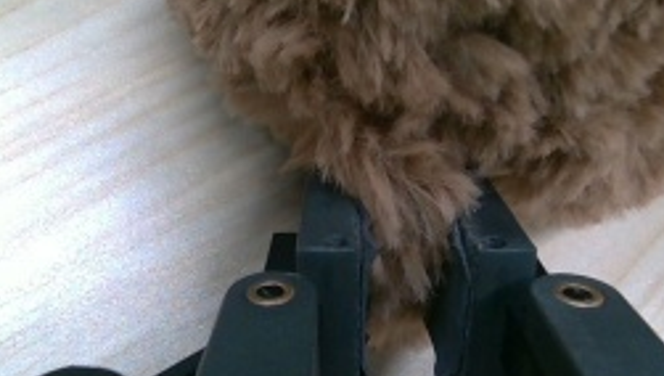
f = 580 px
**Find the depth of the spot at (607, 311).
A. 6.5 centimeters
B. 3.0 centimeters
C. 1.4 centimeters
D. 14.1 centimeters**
A.

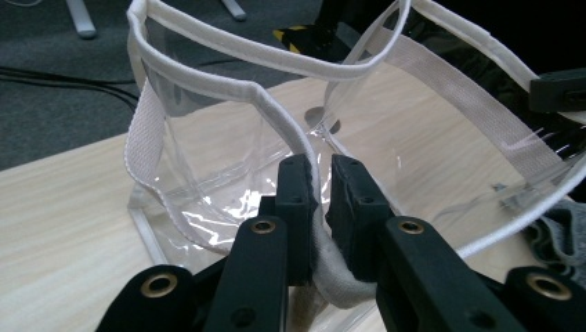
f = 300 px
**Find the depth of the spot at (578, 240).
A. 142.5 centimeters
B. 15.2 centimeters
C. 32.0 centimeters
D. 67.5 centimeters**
C.

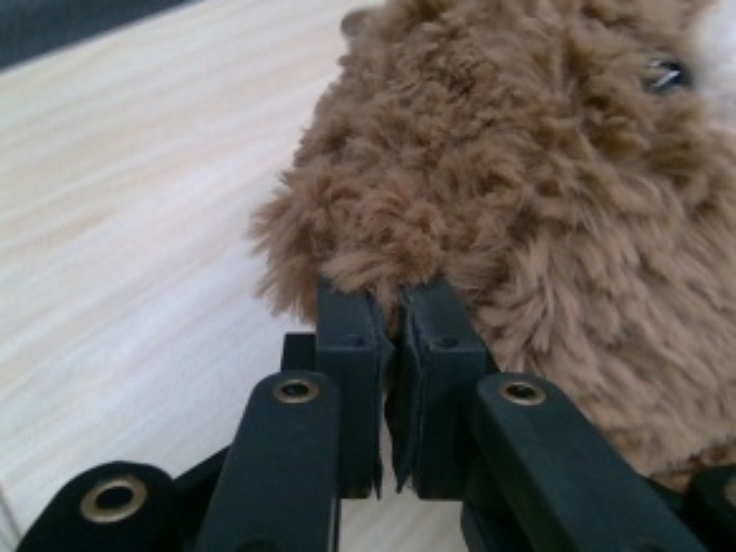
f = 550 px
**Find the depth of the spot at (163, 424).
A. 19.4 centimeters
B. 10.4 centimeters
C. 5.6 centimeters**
A.

